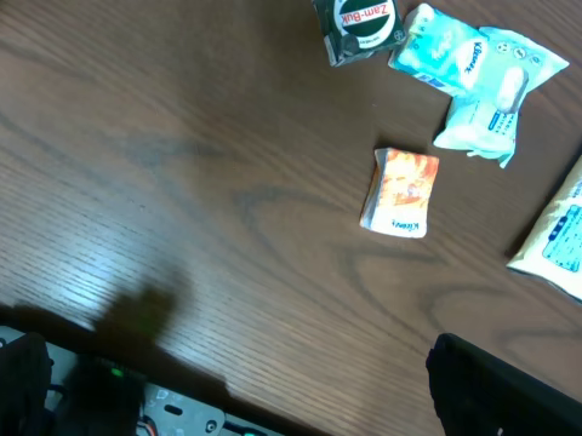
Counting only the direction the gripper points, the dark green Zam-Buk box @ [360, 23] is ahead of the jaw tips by 296 mm.
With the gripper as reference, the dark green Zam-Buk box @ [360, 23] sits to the right.
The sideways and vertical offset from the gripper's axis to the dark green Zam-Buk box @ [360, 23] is 105 mm to the right and 75 mm up.
